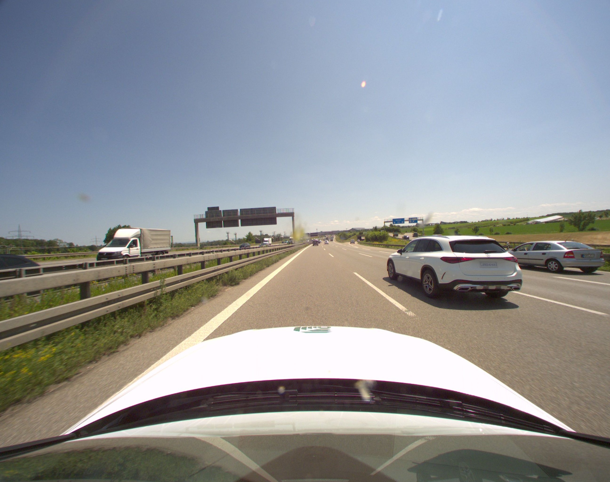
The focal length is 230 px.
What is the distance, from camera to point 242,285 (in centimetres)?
824

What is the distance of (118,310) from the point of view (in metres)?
3.89

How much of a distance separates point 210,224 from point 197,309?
5637 centimetres

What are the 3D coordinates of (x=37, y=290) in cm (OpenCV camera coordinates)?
(-348, 64, 292)

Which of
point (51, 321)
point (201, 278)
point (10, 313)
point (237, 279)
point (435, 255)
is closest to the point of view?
point (51, 321)

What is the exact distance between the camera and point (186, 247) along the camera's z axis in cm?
4832

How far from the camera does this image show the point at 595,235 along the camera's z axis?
74.3 m

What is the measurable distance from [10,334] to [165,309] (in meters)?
2.20

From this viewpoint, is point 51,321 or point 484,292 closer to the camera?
point 51,321

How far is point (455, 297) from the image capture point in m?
5.02

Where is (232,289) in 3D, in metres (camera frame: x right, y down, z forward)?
(-2.52, 1.62, 7.51)

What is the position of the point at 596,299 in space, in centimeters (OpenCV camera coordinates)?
(717, 147, 571)

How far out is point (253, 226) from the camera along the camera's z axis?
5607cm

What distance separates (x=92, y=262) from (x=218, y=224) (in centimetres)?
5310

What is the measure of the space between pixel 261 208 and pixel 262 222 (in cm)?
326

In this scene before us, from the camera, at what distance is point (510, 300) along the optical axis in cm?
401

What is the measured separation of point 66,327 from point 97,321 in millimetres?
547

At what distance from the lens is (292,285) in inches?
320

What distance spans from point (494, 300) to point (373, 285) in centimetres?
389

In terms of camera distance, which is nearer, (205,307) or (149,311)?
(149,311)

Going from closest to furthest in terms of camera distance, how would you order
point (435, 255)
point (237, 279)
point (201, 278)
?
point (435, 255), point (201, 278), point (237, 279)

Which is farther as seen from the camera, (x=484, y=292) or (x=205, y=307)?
(x=205, y=307)

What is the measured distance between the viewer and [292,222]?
5400 centimetres
